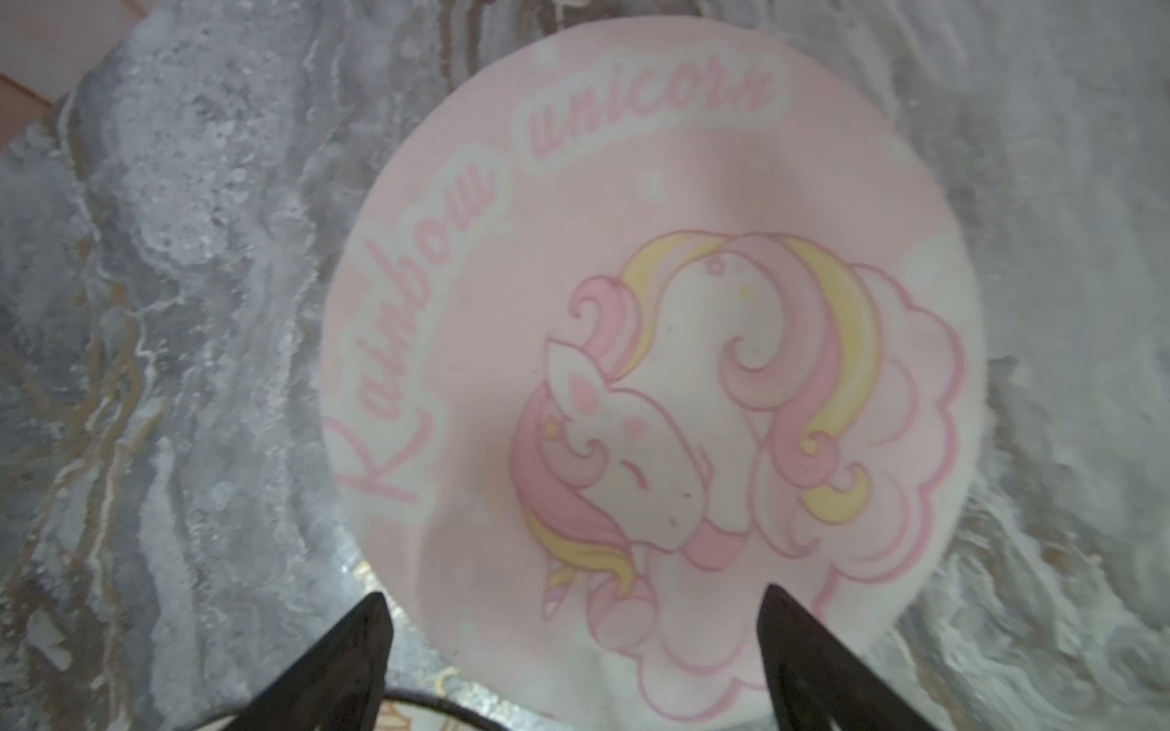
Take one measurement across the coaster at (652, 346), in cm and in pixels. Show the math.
Physical size ≈ 17.8 cm
Edge pixels: (436, 109), (872, 642)
Apparent size = sqrt((872 - 436)^2 + (642 - 109)^2) = 689 px
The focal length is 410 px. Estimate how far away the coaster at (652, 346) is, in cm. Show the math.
Distance from the camera = focal length * physical size / apparent size = 410 * 17.8 / 689 = 10.6 cm
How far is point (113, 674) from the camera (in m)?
0.106
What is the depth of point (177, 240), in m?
0.110
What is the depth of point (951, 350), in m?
0.112
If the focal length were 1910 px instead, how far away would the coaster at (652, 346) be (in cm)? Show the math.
Distance from the camera = focal length * physical size / apparent size = 1910 * 17.8 / 689 = 49.3 cm
